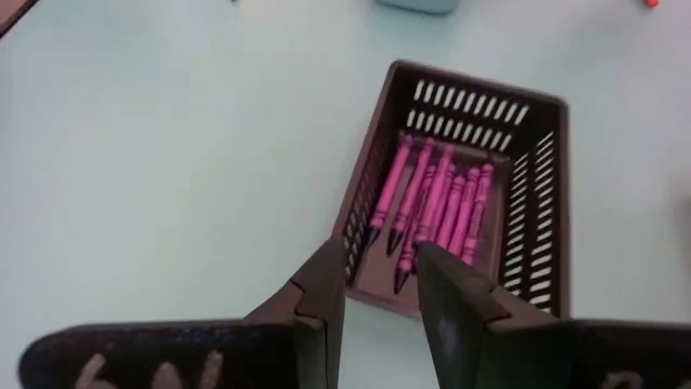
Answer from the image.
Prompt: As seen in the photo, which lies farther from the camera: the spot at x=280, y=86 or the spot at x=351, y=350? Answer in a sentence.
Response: The spot at x=280, y=86 lies farther out.

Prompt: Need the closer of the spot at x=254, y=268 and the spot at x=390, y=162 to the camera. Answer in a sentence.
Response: The spot at x=254, y=268 is closer to the camera.

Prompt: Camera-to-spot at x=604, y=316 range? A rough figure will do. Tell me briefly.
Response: 0.21 m from the camera.

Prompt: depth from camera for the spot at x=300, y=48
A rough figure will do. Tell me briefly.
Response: Somewhere near 0.31 m.

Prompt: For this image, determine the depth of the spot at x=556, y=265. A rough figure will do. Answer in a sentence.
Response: I'd estimate 0.17 m.

